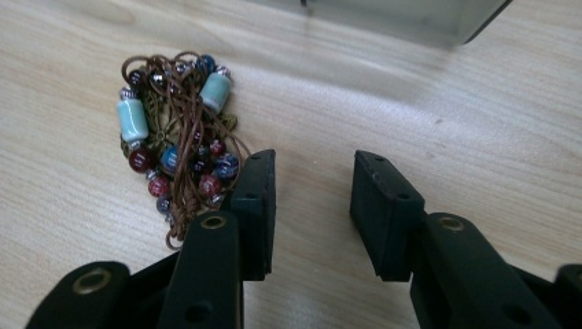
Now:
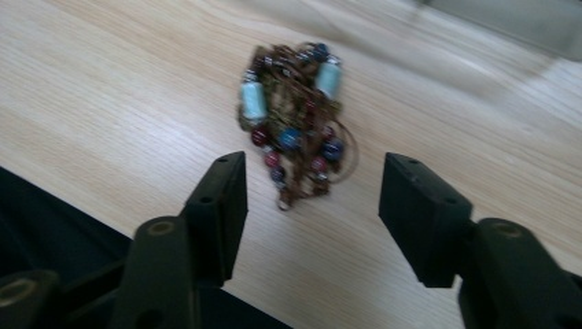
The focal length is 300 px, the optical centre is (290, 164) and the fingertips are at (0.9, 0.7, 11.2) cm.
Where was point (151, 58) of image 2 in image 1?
[26, 92]
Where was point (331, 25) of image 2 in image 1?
[219, 40]
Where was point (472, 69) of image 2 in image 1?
[372, 68]
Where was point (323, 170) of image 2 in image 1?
[217, 191]
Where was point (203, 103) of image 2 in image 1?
[84, 134]
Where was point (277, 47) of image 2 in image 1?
[154, 58]
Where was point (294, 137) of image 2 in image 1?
[178, 155]
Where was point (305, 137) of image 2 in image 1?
[191, 154]
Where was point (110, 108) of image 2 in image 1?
out of view
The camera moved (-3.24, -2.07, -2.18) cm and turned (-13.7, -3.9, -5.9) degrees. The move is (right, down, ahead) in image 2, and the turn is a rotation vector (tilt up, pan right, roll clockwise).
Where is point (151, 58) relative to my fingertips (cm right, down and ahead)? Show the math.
In image 1: (26, 92)
Lens distortion: small
Without the rotation = (26, 92) rotated by (13.7, 3.9, 5.9) degrees = (49, -11)
Disparity in x = 49 - 151 = -102 px
Pixels from centre = 49 - 290 = -241 px
Depth = (focal length * move right - pixels from centre * move ahead) / disparity = (300 * (-3.24) - (-241) * (-2.18)) / (-102) = (-972 - 525.38) / (-102) = -1497.38 / (-102) = 14.7 cm
Right of the camera = (x - centre x) * depth / focal length = (151 - 290) * 14.7 / 300 = -6.8 cm
Down from the camera = (y - centre y) * depth / focal length = (58 - 164) * 14.7 / 300 = -5.2 cm
From the fingertips = (right, down, depth) - fingertips = (-6.8, -5.2, 14.7) - (0.9, 0.7, 11.2) = (-7.7, -5.9, 3.5) cm
Between the fingers? no
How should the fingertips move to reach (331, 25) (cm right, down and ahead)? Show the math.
In image 1: (219, 40)
Lens distortion: small
Without the rotation = (219, 40) rotated by (13.7, 3.9, 5.9) degrees = (250, -60)
Disparity in y = -60 - 25 = -85 px
Pixels from centre = -60 - 164 = -224 px
Depth = (focal length * move down - pixels from centre * move ahead) / disparity = (300 * (-2.07) - (-224) * (-2.18)) / (-85) = (-621 - 488.32) / (-85) = -1109.32 / (-85) = 13.1 cm
Right of the camera = (x - centre x) * depth / focal length = (331 - 290) * 13.1 / 300 = 1.8 cm
Down from the camera = (y - centre y) * depth / focal length = (25 - 164) * 13.1 / 300 = -6.1 cm
From the fingertips = (right, down, depth) - fingertips = (1.8, -6.1, 13.1) - (0.9, 0.7, 11.2) = (0.9, -6.8, 1.9) cm
Between the fingers? no
